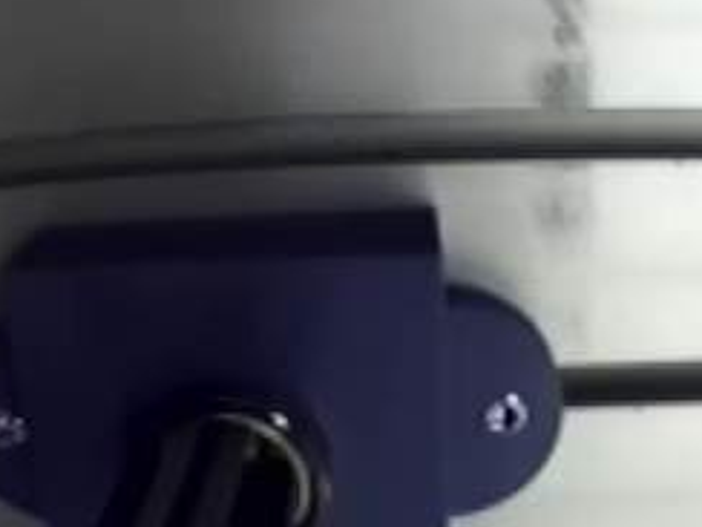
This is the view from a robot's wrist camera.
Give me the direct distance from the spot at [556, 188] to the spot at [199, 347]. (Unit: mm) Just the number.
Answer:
69
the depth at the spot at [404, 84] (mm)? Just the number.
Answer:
191
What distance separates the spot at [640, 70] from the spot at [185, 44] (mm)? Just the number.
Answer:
80
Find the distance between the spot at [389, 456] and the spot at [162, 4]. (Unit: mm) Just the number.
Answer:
89
